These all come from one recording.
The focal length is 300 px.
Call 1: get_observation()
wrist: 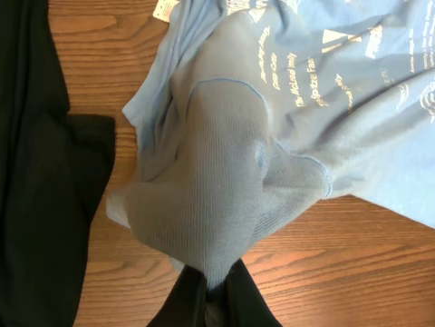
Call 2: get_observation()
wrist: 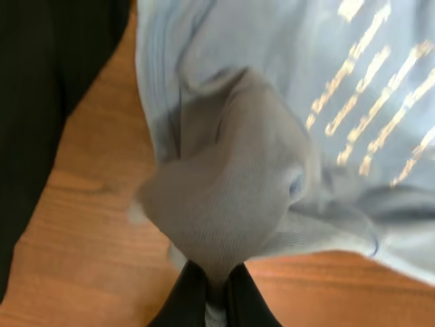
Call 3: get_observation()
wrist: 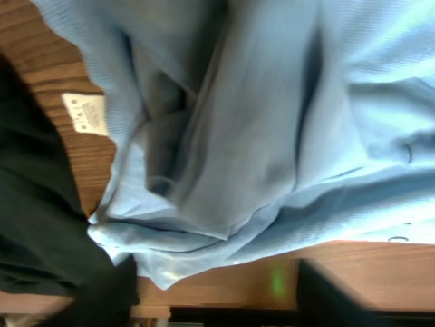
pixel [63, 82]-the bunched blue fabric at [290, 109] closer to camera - the bunched blue fabric at [290, 109]
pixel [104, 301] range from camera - 7.0 centimetres
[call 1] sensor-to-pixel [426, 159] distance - 35.4 centimetres
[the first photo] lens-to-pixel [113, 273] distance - 36.3 centimetres
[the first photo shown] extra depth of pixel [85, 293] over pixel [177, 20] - 4.9 centimetres
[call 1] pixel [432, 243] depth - 38.1 centimetres
